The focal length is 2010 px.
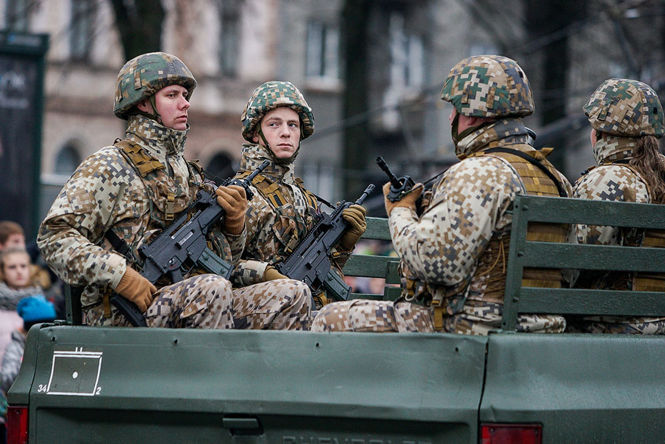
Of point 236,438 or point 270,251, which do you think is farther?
point 270,251

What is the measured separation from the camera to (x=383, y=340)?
23.9 ft

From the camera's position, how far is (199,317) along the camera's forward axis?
8.67 m

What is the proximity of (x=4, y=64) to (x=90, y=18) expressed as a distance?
1303cm

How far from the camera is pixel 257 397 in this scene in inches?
289

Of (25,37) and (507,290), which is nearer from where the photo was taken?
(507,290)

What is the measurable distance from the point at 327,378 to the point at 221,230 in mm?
2904

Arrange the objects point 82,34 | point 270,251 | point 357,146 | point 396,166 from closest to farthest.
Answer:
point 270,251, point 396,166, point 357,146, point 82,34

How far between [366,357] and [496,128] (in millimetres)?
1573

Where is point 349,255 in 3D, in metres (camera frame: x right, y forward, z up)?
(0.09, 11.22, -0.19)

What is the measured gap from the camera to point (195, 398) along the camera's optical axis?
24.4 feet

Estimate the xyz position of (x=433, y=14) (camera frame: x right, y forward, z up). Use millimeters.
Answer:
(2840, 56250, 5791)

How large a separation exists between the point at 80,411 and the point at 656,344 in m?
2.22

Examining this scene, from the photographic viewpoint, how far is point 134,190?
9336 mm

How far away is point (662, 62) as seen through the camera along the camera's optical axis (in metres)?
32.0

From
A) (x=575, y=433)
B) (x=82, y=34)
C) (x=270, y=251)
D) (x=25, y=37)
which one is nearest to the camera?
(x=575, y=433)

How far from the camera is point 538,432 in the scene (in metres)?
6.93

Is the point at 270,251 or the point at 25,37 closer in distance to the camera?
the point at 270,251

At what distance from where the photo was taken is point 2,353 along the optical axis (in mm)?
14328

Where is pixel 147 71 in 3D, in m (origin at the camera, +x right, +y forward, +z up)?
(-0.90, 9.81, 0.73)

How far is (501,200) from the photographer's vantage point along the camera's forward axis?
306 inches

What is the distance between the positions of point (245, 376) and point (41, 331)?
106cm

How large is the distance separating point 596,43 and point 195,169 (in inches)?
1039
